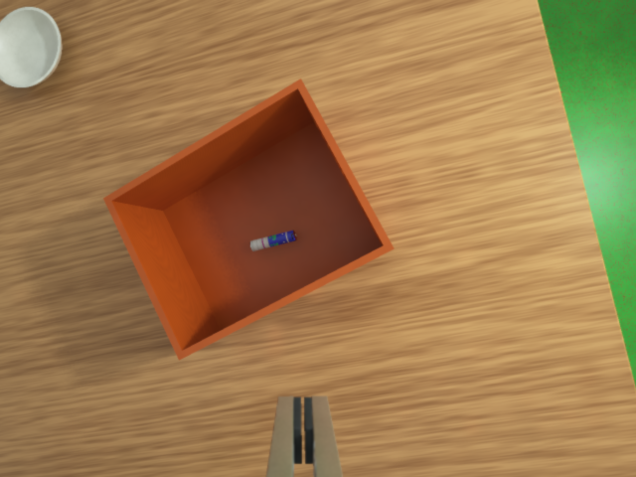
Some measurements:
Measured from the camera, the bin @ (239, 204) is 0.426 m away.
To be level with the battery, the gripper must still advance 0.267 m.
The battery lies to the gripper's left.
